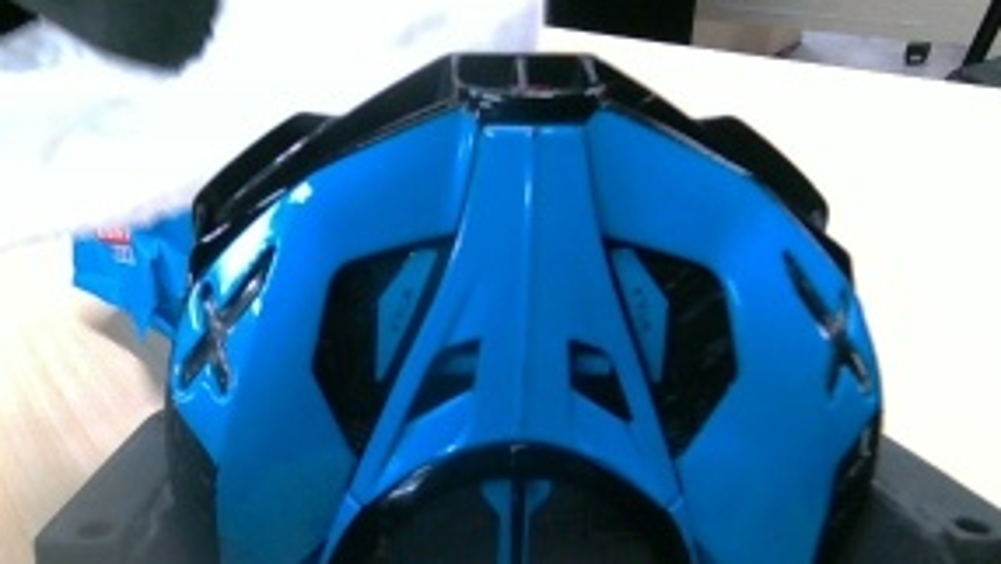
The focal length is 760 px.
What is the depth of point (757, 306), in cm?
6.3
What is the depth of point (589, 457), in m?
0.063
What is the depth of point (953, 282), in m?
0.287
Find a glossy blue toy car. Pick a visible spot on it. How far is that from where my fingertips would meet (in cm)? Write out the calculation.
Where the fingertips would meet: pixel (482, 439), depth: about 11.2 cm
Glossy blue toy car: pixel (498, 299), depth: about 6.0 cm
Ahead = object depth - fingertip depth = 6.0 - 11.2 = -5.2 cm
Right of the fingertips: about -0.3 cm
Down from the fingertips: about -1.4 cm
Total distance = sqrt(ahead^2 + right^2 + down^2) = sqrt((-5.2)^2 + (-0.3)^2 + (-1.4)^2) = 5.4 cm
